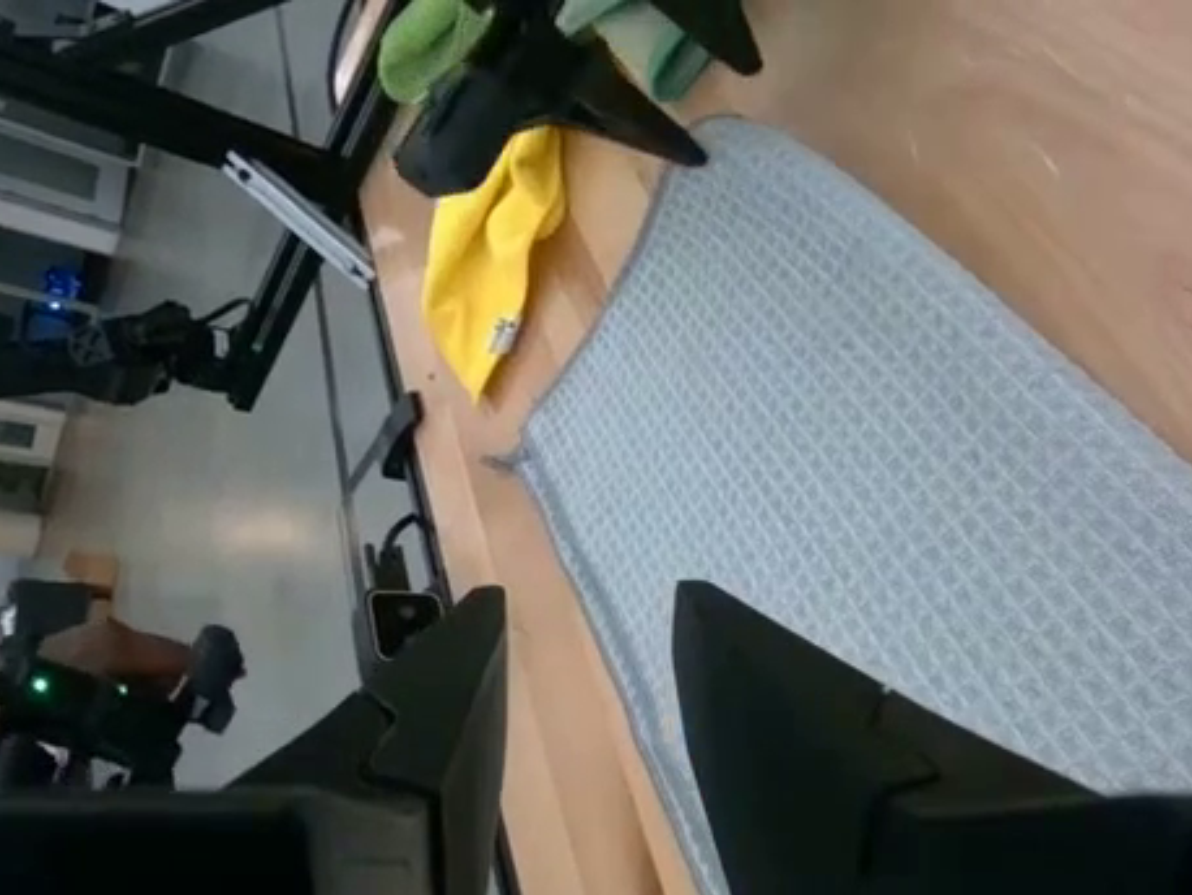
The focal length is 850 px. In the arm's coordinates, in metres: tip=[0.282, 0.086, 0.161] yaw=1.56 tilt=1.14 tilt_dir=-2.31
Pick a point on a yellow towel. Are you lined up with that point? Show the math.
Yellow towel: pixel (493, 219)
Spot straight below the gripper: (1176, 665)
Error right in the image ≈ -0.272 m
Error up in the image ≈ 0.263 m
Image right, in the arm's axes = (cos(yaw), sin(yaw)) = (cos(1.56), sin(1.56)) = (0.011, 1.000)
Image up, in the arm's axes = (-sin(yaw), cos(yaw)) = (-1.000, 0.011)
Move = error right × image right + error up × image up = -0.272 × (0.011, 1.000) + 0.263 × (-1.000, 0.011) = (-0.266, -0.269) m
Goal = tip + move = (0.282, 0.086) + (-0.266, -0.269) = (0.016, -0.183) m
Distance to move = √((-0.266)² + (-0.269)²) = 0.378 m
Lined up (within 0.02 m)? 0.378 ≥ 0.02, so no
